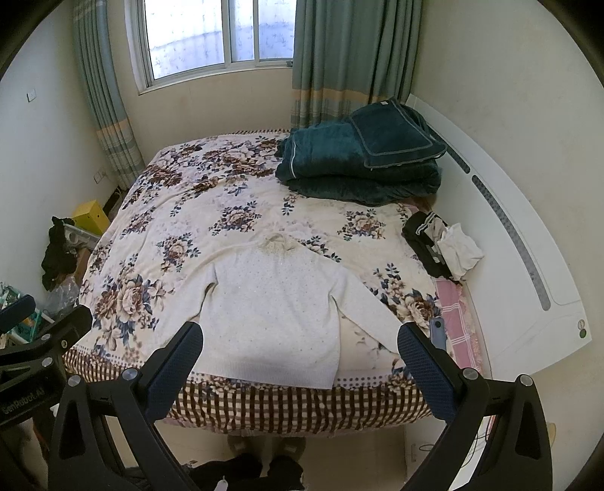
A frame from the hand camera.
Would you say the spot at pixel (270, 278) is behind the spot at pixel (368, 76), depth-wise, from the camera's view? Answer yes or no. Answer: no
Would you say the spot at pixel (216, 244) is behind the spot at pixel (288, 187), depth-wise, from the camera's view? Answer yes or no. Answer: no
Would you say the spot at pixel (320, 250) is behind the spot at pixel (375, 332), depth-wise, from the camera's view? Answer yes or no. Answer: yes
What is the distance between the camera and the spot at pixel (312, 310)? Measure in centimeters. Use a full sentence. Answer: Relative to the camera, the spot at pixel (312, 310) sits at a depth of 66.1cm.
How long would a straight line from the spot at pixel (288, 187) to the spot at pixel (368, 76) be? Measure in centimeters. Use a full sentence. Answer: The estimated distance from the spot at pixel (368, 76) to the spot at pixel (288, 187) is 100.5cm.
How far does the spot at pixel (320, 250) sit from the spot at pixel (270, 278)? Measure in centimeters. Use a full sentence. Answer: A string stretched from the spot at pixel (270, 278) to the spot at pixel (320, 250) would measure 20.7cm.
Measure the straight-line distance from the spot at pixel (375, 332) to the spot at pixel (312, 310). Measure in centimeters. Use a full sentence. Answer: Going straight from the spot at pixel (375, 332) to the spot at pixel (312, 310) covers 19.9cm.
